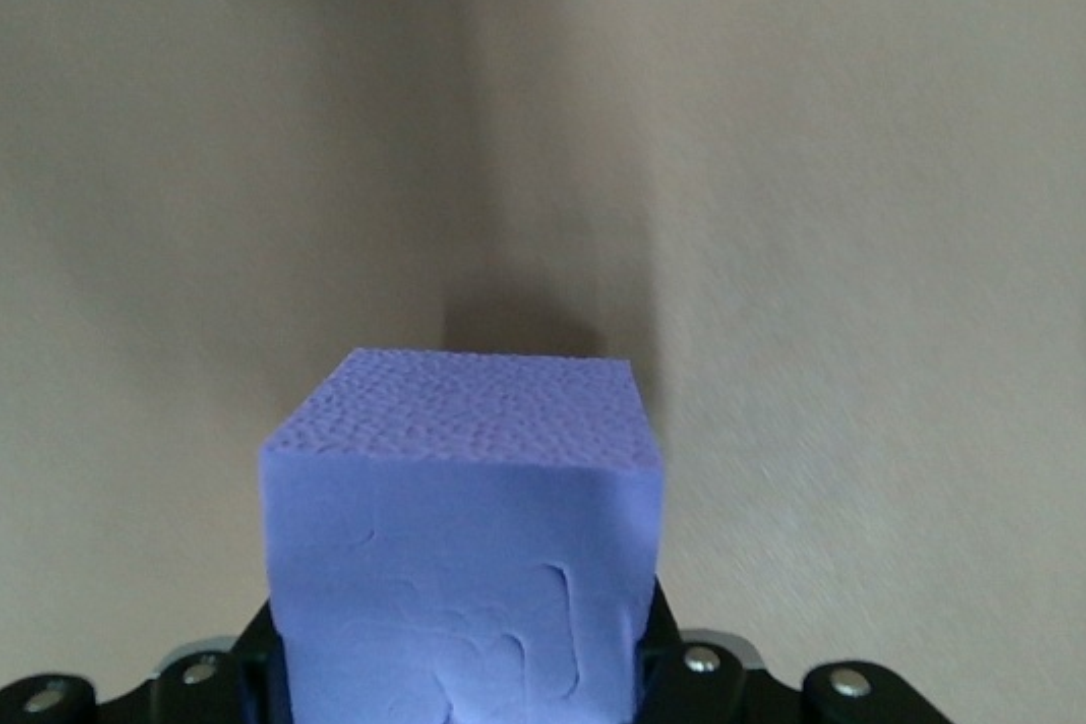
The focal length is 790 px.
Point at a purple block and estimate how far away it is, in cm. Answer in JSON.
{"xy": [462, 501], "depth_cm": 11.1}
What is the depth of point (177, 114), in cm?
18.2
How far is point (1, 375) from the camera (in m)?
0.194
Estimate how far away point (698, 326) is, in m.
0.182
